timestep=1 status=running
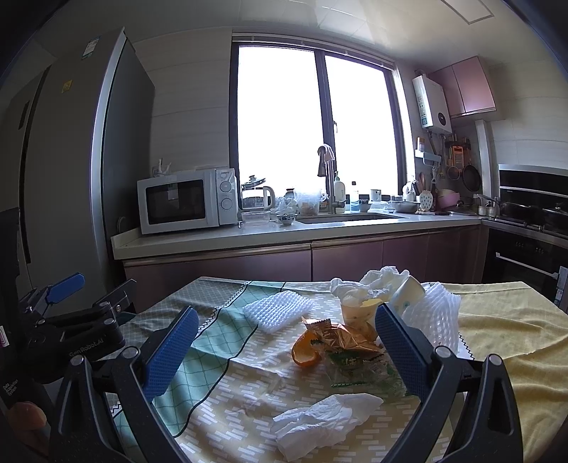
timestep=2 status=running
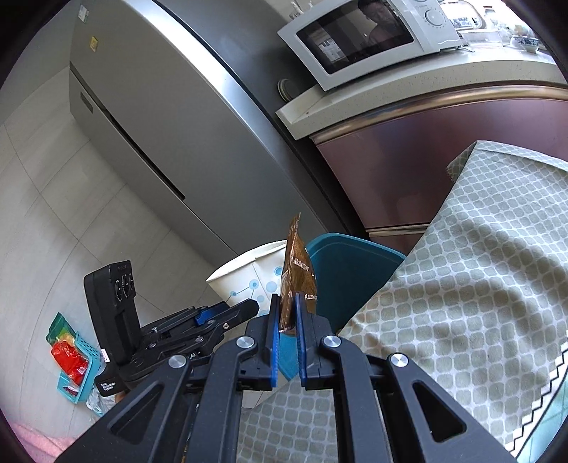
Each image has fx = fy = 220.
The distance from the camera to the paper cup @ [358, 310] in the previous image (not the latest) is twenty-six centimetres.
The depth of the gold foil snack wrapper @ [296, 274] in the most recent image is fourteen centimetres.
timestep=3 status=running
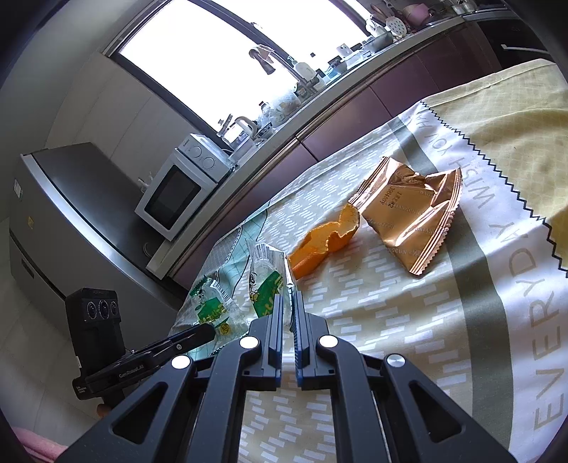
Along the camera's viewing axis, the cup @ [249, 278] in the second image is twenty-one centimetres out.
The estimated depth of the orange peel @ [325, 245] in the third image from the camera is twenty-one centimetres.
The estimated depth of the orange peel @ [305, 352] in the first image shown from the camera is twenty-five centimetres.
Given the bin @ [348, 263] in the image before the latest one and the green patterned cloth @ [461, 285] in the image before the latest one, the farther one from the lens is the bin.
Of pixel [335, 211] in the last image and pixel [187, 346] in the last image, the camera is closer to pixel [187, 346] in the last image.
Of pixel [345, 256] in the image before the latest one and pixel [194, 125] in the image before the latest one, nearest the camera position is pixel [345, 256] in the image before the latest one.
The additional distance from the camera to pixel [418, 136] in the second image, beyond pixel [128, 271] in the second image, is fifteen centimetres.
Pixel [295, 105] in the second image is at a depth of forty-seven centimetres.
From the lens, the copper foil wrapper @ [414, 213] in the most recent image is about fifteen centimetres away.
